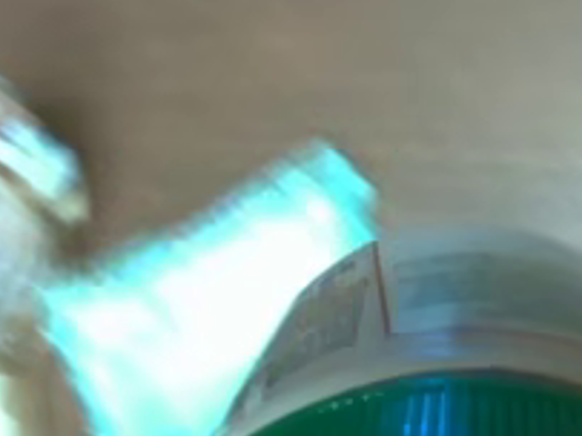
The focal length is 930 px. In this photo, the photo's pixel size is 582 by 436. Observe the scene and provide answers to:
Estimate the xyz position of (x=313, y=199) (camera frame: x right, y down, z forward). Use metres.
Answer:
(0.010, -0.007, 0.361)

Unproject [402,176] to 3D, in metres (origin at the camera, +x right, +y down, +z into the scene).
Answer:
(0.043, -0.016, 0.354)

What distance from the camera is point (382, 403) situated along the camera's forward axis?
2.98 inches

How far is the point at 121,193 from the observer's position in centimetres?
39.9

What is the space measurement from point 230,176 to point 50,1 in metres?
0.113

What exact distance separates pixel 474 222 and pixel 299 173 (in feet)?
0.237

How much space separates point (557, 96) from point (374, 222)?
3.27 inches

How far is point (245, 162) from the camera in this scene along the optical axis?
0.380m

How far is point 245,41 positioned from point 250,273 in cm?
9.9

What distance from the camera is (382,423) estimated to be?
0.238ft

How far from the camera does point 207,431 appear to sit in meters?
0.342

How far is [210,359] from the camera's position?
34.6 cm

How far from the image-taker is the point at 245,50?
1.267ft

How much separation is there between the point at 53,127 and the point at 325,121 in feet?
0.391

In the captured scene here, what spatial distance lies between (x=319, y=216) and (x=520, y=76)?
0.299 ft

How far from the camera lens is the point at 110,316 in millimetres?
355

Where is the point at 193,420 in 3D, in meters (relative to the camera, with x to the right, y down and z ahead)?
(-0.034, 0.073, 0.344)

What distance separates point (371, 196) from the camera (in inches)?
14.05
